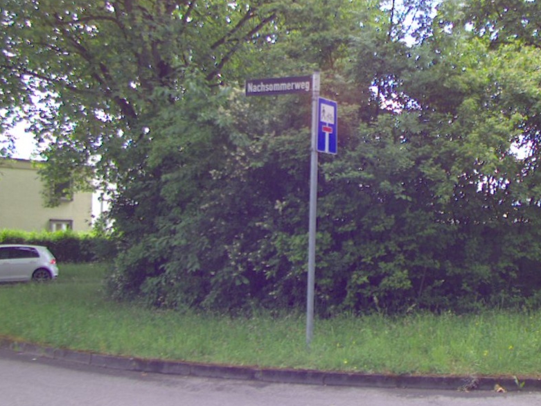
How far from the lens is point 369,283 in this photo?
10094mm

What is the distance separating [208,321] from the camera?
9494mm

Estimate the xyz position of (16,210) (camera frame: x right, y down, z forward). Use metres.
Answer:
(-14.45, 0.41, 39.90)

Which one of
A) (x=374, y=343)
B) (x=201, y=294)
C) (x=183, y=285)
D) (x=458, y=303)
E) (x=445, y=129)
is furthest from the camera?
(x=183, y=285)

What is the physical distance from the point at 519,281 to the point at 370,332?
12.9 ft

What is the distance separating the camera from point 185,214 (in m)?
11.3

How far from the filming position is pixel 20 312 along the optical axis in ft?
36.8

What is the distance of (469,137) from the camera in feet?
31.5

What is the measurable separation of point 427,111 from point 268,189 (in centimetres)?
263

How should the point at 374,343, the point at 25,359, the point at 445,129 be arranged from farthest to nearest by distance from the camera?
the point at 445,129 > the point at 25,359 > the point at 374,343

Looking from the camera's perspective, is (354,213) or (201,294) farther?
(201,294)

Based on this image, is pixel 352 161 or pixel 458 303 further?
pixel 458 303

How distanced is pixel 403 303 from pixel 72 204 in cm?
3541

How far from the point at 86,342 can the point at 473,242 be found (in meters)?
5.73

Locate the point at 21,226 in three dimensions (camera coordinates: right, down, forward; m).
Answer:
(-14.29, 1.33, 40.12)

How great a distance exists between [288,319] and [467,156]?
10.8ft

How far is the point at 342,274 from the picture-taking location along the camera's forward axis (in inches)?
396

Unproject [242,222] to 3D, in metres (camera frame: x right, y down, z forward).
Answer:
(-0.44, 0.31, 10.83)

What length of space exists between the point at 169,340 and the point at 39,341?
197 cm

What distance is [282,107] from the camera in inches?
386

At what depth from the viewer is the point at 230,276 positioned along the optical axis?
10.7 m

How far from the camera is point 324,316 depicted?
33.8ft

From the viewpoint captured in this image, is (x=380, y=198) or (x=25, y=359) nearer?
(x=25, y=359)
